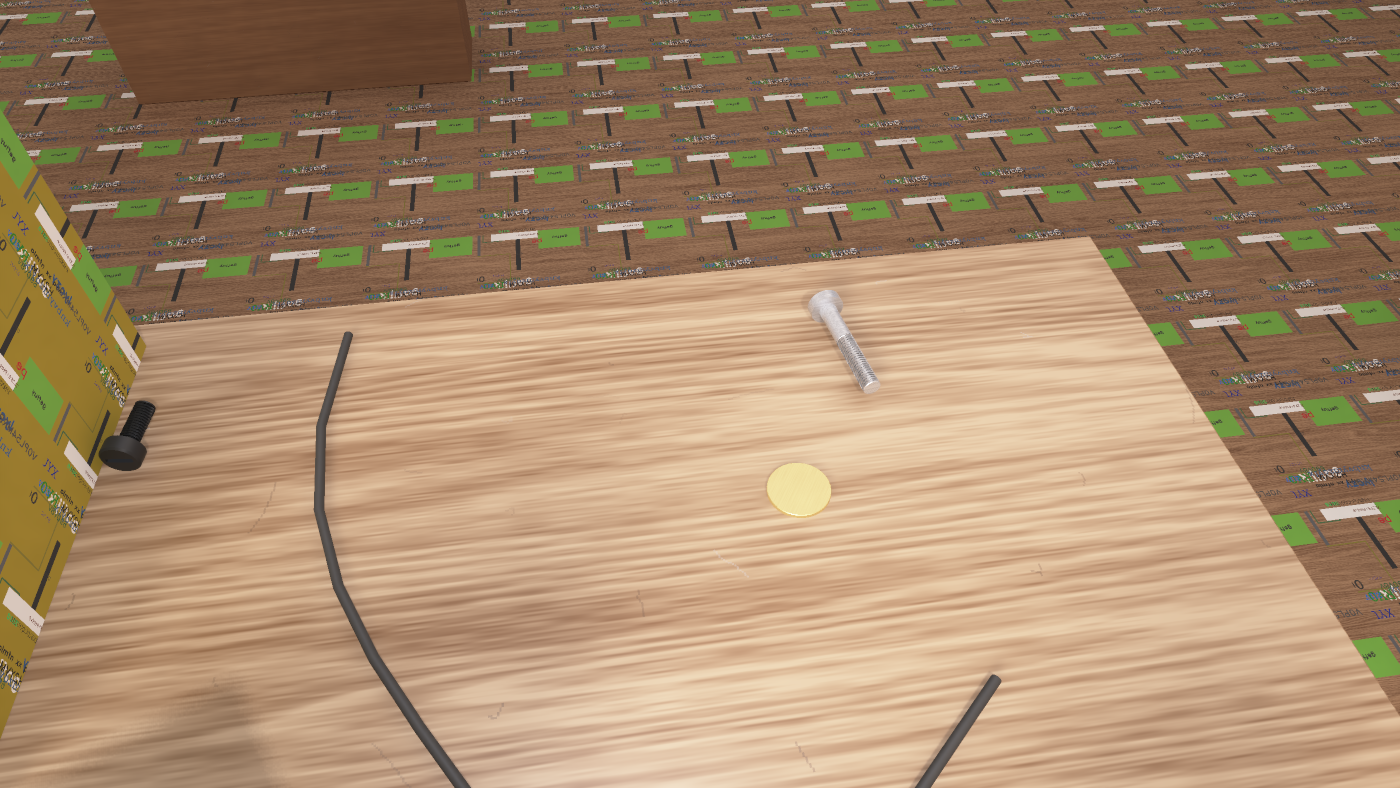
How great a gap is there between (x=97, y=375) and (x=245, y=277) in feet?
4.301

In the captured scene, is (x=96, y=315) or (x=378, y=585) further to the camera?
(x=96, y=315)

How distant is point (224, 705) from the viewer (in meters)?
0.314

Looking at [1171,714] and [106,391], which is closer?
[1171,714]

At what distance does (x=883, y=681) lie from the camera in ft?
1.053

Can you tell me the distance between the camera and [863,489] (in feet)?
1.224

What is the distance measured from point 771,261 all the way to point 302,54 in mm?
1038

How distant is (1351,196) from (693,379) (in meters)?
1.823

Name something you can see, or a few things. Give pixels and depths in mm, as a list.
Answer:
- bolt [843,337]: 413 mm

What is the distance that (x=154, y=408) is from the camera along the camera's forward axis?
0.388 metres

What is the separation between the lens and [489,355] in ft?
1.373

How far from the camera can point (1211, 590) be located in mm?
345

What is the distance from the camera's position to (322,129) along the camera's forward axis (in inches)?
72.94

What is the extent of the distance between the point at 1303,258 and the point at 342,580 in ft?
5.759

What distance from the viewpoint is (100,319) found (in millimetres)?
384

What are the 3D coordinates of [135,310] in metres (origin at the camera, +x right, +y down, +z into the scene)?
(-0.899, -0.133, 1.518)

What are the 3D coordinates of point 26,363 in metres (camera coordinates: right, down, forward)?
(-0.236, -0.011, 0.334)

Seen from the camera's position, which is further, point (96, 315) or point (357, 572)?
point (96, 315)
